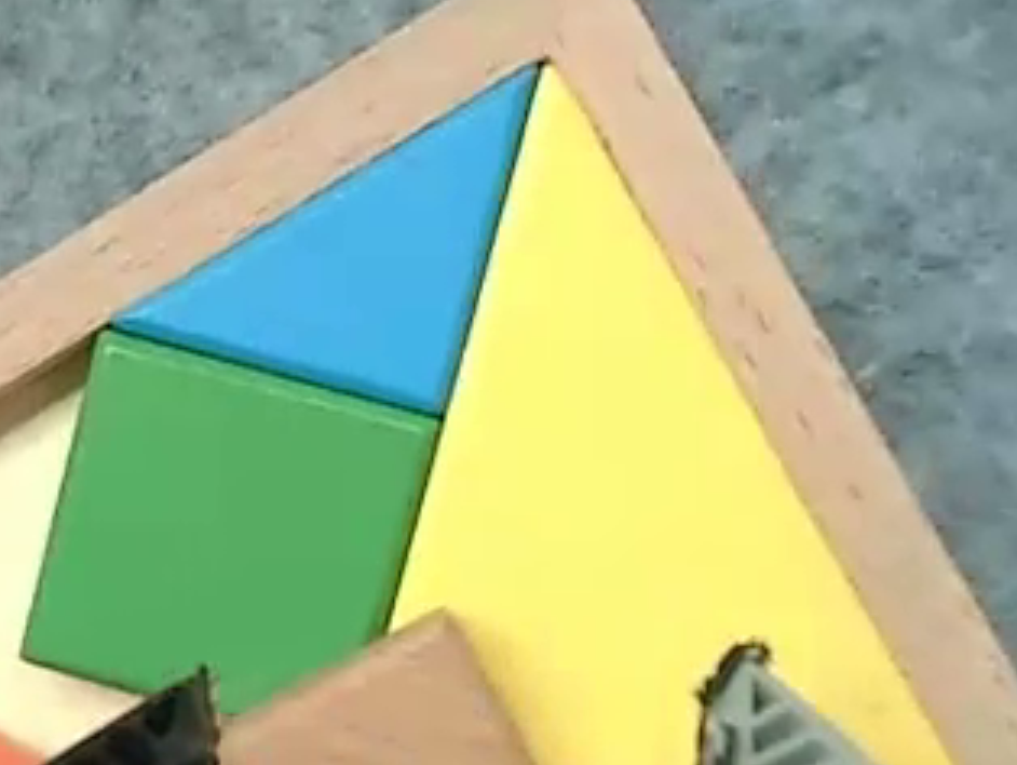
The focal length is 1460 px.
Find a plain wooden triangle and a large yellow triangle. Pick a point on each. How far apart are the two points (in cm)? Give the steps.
Plain wooden triangle: pixel (416, 763), depth ≈ 14.1 cm
Large yellow triangle: pixel (623, 474), depth ≈ 14.2 cm
Gap across the image ≈ 3.4 cm
Depth gap = 14.2 - 14.1 = 0.1 cm
Straight-line distance = √(gap across the image² + depth gap²) = √(3.4² + 0.1²) = 3.4 cm
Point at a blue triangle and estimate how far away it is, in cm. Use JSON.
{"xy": [351, 267], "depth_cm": 14.3}
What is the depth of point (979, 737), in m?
0.141
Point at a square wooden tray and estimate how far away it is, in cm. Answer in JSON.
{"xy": [76, 286], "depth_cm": 14.7}
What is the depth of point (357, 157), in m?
0.143
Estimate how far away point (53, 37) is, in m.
0.154
